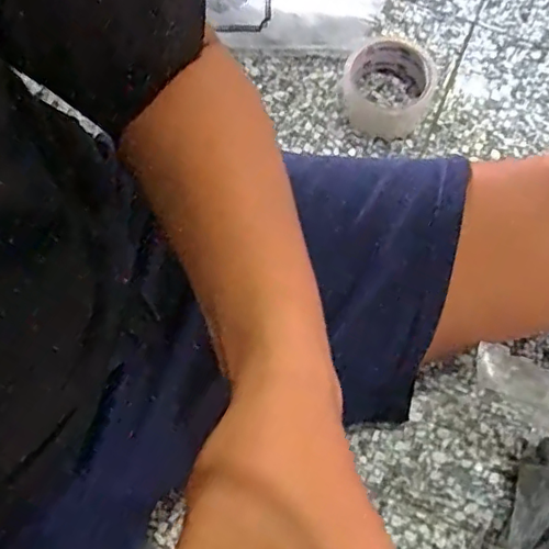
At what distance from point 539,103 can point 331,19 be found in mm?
236

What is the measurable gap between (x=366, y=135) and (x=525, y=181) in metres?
0.22

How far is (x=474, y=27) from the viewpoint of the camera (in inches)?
26.50

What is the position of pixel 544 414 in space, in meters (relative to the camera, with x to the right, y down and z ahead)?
(0.243, 0.126, 0.561)

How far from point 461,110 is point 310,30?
0.587 ft

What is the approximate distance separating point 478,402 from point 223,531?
1.391 ft

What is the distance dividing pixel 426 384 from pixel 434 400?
15 millimetres

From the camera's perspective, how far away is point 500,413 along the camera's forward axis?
56.4cm

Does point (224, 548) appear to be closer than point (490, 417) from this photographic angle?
Yes

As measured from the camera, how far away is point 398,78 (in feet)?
2.12

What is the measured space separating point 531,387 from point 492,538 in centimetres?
13.5

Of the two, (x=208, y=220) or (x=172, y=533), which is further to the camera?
(x=172, y=533)

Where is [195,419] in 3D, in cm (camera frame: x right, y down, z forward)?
(-5.1, 9.6, 42.9)

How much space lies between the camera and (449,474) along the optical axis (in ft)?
1.81

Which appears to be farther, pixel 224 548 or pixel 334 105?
pixel 334 105

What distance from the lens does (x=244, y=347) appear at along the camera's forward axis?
0.25 meters

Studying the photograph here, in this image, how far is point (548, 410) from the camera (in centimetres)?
56.2

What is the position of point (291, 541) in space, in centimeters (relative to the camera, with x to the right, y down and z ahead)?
(0.5, 7.8, 18.8)

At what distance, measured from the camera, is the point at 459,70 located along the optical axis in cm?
65.4

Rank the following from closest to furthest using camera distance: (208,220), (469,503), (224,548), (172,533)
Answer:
(224,548) < (208,220) < (172,533) < (469,503)

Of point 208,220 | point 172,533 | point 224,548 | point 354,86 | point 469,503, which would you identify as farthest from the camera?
point 354,86

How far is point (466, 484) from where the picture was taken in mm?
548

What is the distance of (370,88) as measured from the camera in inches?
25.97
